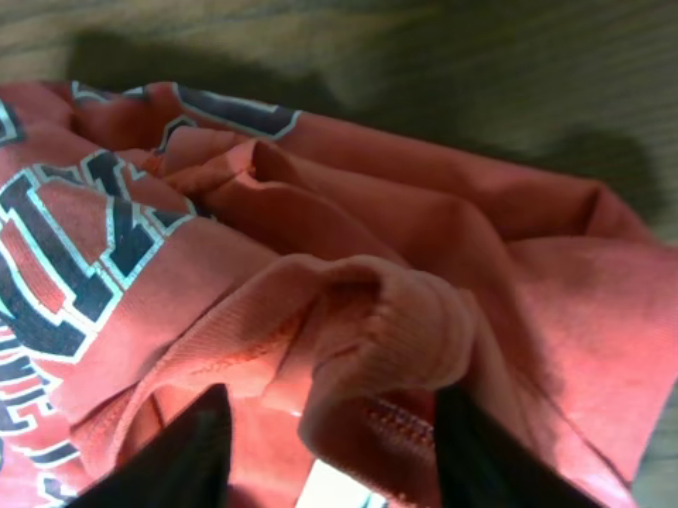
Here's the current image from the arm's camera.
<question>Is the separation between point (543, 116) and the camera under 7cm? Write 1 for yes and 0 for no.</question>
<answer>0</answer>
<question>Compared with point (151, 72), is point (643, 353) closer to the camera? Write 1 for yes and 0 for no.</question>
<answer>1</answer>
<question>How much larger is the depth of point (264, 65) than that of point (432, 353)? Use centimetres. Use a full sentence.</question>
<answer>Point (264, 65) is more remote from the camera than point (432, 353) by 7.2cm.</answer>
